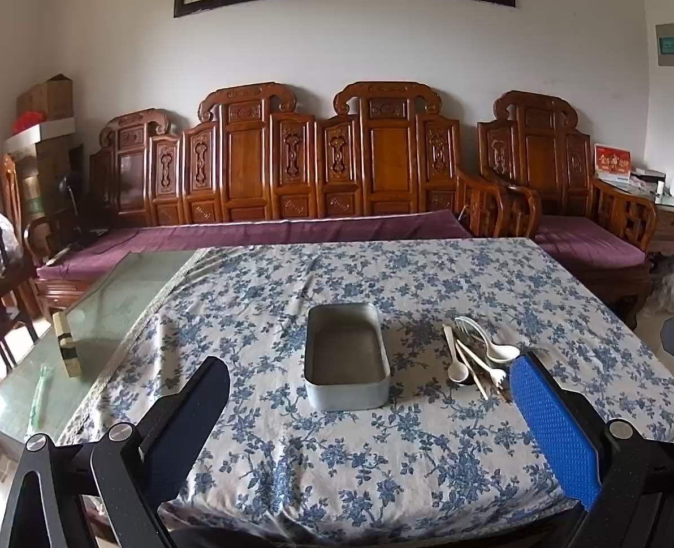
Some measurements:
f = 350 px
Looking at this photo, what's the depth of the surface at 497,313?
658 mm
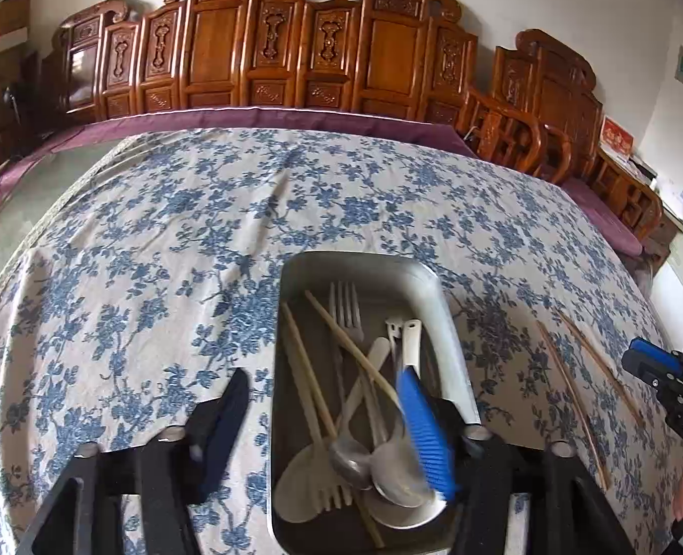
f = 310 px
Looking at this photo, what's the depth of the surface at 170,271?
272 mm
